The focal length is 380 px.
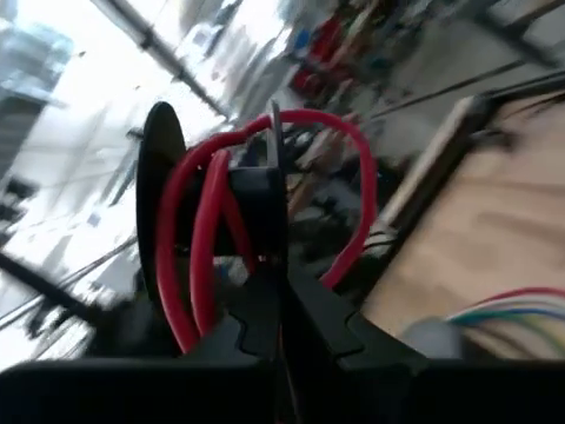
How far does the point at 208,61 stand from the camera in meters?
4.72

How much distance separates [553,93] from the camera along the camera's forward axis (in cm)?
55.1

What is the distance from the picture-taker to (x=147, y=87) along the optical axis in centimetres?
407.8

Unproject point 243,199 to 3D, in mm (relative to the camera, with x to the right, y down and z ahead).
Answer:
(-12, -4, 113)

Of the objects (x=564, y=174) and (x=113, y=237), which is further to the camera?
(x=113, y=237)

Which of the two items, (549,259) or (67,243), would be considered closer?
(549,259)

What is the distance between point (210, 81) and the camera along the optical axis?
15.522 ft

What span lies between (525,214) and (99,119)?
4.11 metres

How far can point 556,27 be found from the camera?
2.36 metres

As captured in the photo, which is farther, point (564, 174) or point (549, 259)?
point (564, 174)

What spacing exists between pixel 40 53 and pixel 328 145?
6.361 ft

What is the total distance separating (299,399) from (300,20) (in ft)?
17.36

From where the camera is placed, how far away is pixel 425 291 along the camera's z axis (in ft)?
1.82

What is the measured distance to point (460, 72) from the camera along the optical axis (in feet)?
10.65

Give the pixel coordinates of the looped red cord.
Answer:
(208, 224)

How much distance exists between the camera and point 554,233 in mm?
410

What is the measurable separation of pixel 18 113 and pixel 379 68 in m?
3.91

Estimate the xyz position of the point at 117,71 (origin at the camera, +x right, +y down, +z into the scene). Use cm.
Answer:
(-163.0, -138.8, 357.2)
